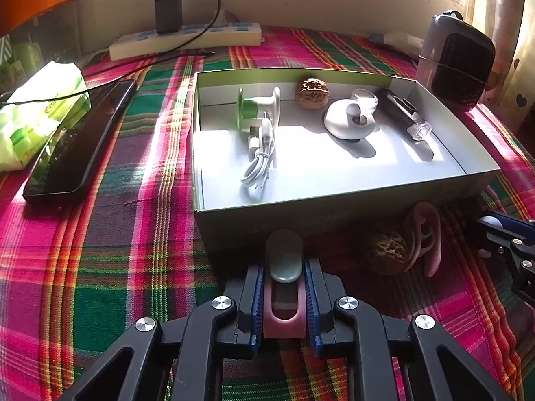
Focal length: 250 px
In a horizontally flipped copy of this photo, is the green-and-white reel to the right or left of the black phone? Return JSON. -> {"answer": "left"}
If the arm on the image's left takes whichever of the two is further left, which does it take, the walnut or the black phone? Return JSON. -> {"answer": "the black phone"}
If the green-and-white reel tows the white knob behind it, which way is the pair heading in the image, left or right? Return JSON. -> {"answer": "left"}
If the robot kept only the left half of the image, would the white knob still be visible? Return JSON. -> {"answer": "no"}
